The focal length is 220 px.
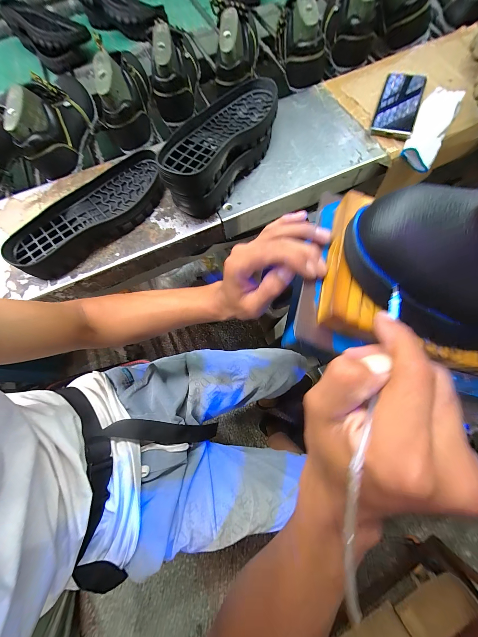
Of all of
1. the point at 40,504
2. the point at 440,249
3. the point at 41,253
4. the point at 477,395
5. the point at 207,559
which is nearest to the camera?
the point at 440,249

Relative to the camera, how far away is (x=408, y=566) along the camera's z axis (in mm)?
705

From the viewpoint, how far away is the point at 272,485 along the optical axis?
0.423m

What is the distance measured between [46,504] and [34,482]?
3.1 centimetres

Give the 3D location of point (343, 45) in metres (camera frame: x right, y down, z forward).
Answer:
(0.227, -0.595, 0.475)

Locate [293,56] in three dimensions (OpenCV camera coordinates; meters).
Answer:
(0.116, -0.557, 0.464)

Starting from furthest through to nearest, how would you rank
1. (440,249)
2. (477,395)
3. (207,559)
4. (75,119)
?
1. (207,559)
2. (75,119)
3. (477,395)
4. (440,249)

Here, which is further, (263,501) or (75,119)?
(75,119)

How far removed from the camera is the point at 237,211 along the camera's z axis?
0.392 metres

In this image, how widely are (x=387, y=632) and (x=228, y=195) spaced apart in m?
1.239

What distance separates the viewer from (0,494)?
0.210 metres

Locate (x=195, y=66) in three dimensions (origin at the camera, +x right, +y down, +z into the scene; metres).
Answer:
(-0.103, -0.596, 0.515)

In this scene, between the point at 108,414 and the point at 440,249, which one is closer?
the point at 440,249

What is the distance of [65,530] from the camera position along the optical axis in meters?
0.277

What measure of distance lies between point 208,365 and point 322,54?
68.6 cm

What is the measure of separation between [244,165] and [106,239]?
0.908 ft

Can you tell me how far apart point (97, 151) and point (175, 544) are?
813mm

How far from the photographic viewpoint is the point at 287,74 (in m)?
0.525

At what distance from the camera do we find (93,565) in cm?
31.0

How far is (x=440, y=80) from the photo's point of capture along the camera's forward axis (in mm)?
430

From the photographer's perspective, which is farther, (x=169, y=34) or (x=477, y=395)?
(x=169, y=34)

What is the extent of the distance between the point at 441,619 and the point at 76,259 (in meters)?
1.273

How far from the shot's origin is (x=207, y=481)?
42.1cm
